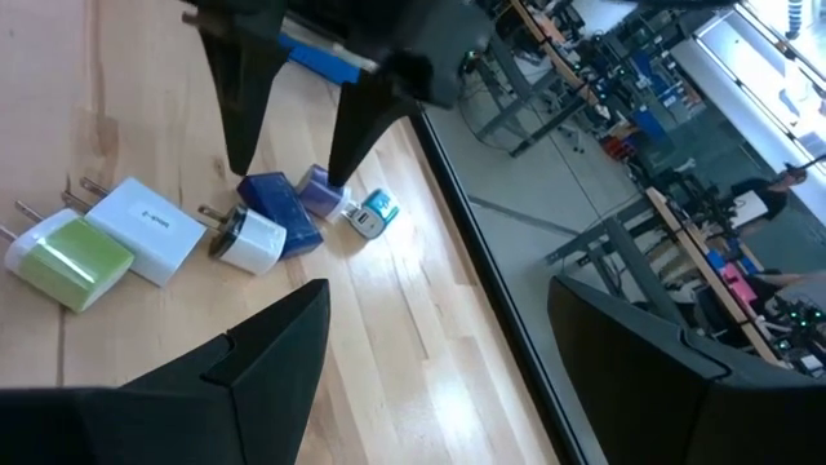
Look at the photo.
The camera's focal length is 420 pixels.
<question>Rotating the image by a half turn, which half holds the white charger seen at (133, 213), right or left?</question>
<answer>right</answer>
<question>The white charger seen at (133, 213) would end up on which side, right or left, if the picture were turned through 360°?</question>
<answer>left</answer>
